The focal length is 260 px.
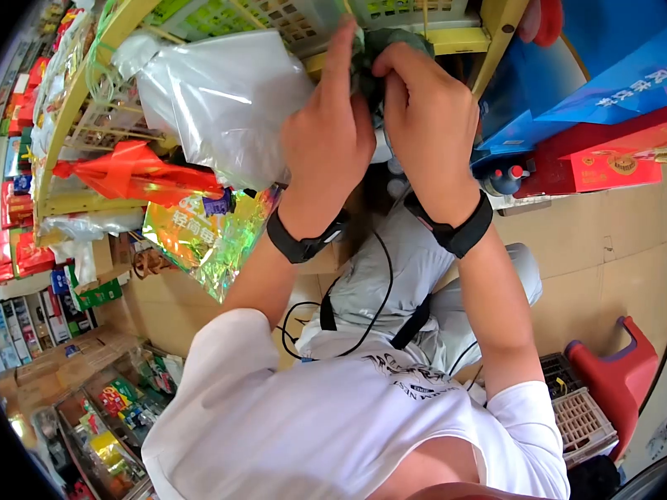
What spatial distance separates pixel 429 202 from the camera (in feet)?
0.68

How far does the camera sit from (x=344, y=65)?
0.14 metres

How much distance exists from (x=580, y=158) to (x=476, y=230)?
327mm

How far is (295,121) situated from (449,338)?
1.562 feet

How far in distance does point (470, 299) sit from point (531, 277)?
1.087 ft

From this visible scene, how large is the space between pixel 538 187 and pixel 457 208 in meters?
0.44

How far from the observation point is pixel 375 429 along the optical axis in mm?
180

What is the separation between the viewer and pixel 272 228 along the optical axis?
27.0cm

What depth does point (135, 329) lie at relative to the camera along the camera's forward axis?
5.117 feet

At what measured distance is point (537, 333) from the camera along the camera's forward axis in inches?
27.63

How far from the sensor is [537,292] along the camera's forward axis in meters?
0.45

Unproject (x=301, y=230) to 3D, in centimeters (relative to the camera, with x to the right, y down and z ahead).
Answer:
(-3.2, -1.9, 25.4)

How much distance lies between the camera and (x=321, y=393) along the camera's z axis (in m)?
0.23

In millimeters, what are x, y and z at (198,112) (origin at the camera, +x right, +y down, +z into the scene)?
(-115, -111, 170)

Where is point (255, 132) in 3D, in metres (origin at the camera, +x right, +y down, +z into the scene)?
(-0.079, -0.115, 0.228)

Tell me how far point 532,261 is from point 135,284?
2440mm

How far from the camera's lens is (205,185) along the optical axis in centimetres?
40.9
